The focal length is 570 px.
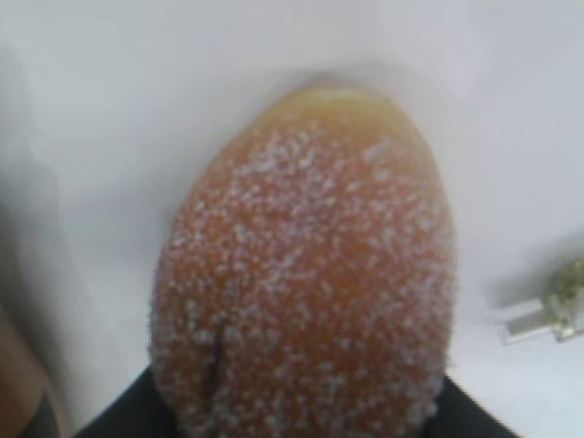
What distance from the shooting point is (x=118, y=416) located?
0.083 metres

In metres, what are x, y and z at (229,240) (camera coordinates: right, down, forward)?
(-0.009, 0.003, 0.083)

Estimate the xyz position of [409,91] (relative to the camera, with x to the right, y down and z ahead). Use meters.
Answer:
(0.023, -0.025, 0.111)

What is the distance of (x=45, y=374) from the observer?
155 mm

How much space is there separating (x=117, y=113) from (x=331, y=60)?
0.047m

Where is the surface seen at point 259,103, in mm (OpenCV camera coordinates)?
(-7, -24, 116)

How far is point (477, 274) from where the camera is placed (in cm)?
13.1

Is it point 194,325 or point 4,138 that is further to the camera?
point 4,138

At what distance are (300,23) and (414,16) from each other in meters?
0.021

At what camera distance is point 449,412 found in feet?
0.278

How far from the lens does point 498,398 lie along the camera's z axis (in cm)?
15.0

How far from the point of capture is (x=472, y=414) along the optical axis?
0.276 feet

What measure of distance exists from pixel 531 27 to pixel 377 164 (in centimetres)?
4.4

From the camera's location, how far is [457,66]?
108mm

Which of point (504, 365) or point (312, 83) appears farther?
point (504, 365)

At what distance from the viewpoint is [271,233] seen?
8.2 centimetres

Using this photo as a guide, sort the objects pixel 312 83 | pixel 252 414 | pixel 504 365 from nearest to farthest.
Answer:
pixel 252 414
pixel 312 83
pixel 504 365

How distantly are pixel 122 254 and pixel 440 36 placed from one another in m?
0.088

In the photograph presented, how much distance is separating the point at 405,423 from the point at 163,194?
0.076 m

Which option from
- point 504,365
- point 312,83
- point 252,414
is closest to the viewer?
point 252,414

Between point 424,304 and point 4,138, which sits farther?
point 4,138

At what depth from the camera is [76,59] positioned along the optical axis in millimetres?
116

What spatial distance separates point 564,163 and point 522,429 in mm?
79
